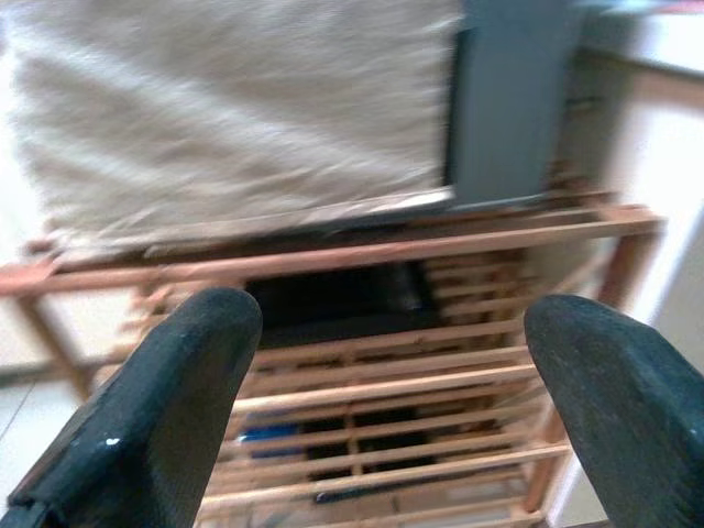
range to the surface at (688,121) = 15in
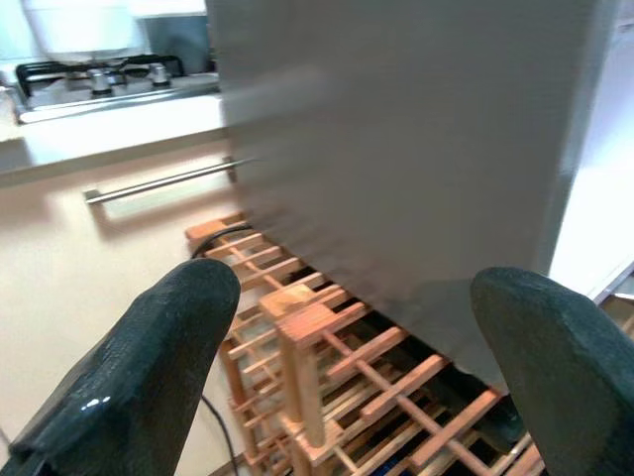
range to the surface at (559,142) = 8in
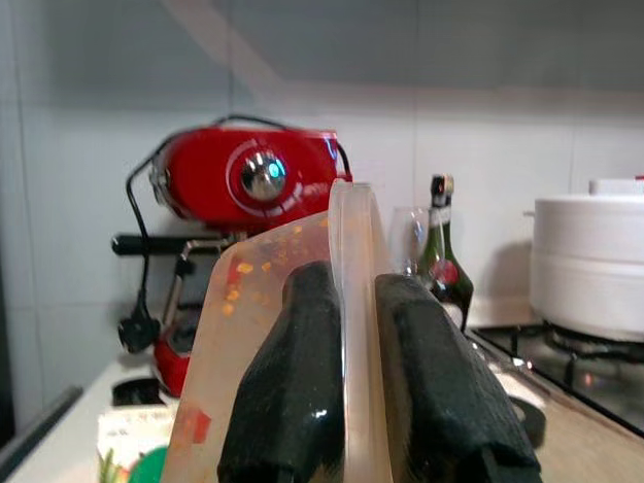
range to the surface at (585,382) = 17in
